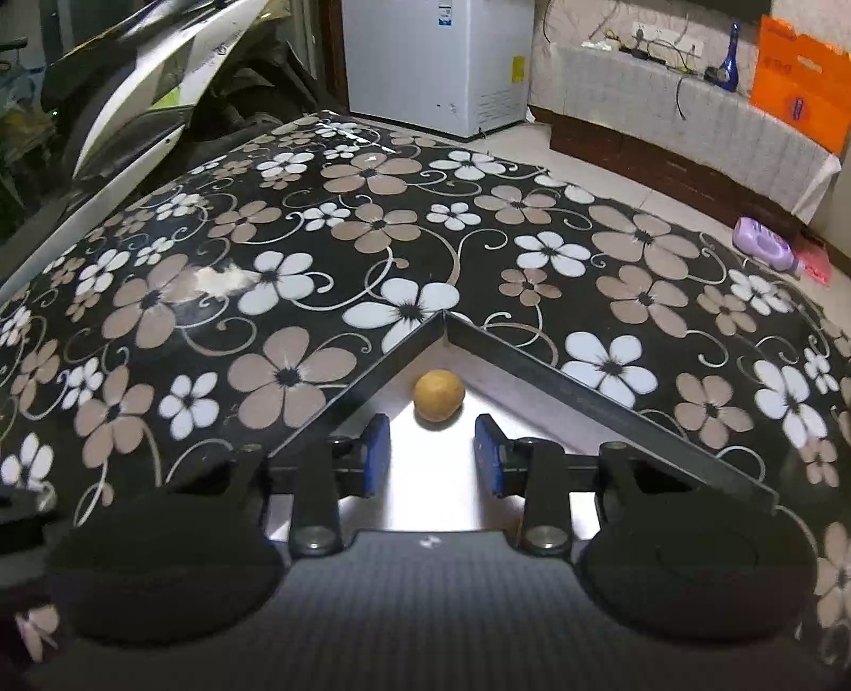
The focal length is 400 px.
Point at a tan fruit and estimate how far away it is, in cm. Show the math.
Location: (439, 395)
Edge pixels: (418, 414), (456, 376)
Apparent size = sqrt((456 - 418)^2 + (414 - 376)^2) = 54 px
Actual size: about 2.4 cm
Depth = focal length * actual size / apparent size = 400 * 2.4 / 54 = 17.8 cm
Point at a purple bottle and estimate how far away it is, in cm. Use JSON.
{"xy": [764, 245], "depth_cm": 99.0}
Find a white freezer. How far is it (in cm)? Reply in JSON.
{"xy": [436, 59], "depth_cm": 140.2}
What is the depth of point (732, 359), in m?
0.20
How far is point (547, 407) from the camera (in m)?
0.16
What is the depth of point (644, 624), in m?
0.03
